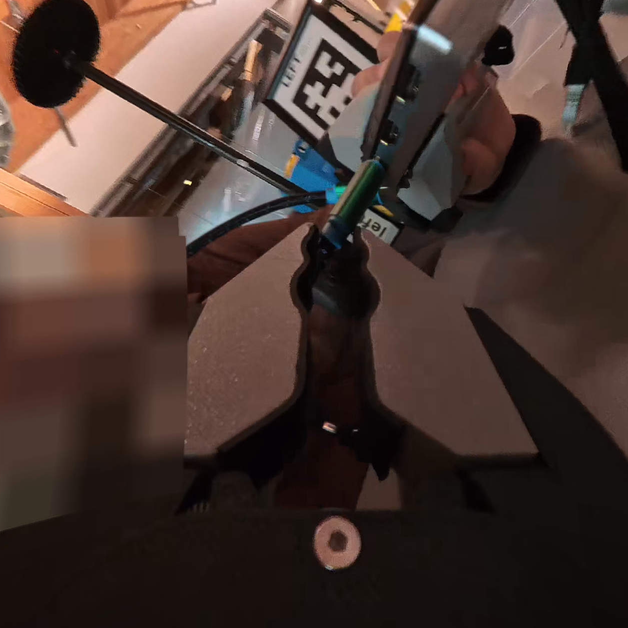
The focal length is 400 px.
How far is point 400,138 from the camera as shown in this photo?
0.403ft

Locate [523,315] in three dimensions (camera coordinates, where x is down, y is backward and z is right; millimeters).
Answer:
(-2, -226, 122)

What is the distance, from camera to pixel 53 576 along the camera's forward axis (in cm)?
5.6

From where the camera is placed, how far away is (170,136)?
155.12 inches

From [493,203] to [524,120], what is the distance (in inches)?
2.70

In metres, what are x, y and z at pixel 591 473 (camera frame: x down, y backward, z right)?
(0.024, -0.063, 0.043)

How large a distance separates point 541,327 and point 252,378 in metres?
0.18

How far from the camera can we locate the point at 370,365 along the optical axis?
81mm

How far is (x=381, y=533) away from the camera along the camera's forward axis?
2.14 inches

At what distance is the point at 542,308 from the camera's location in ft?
0.70

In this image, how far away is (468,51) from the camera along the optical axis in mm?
82

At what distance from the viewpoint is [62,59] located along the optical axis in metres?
1.42

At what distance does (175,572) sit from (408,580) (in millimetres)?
27

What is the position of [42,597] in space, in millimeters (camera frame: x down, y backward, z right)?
(33, -55, -32)

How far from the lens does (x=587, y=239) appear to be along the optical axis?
20.3 centimetres
